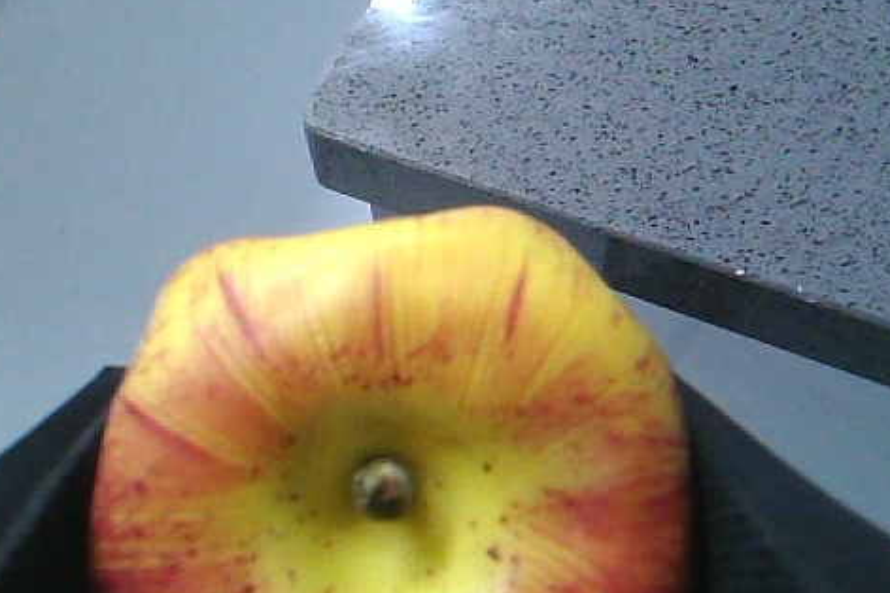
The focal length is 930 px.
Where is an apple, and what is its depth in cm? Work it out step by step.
Pixel: (388, 346)
Edge pixels: (102, 446), (686, 446)
Size in pixels = 686 - 102 = 584 px
Actual size ≈ 5.7 cm
Depth = focal length * actual size / size in pixels = 930 * 5.7 / 584 = 9.1 cm
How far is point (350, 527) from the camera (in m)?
0.092
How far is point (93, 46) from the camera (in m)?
1.533
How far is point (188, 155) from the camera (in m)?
1.400
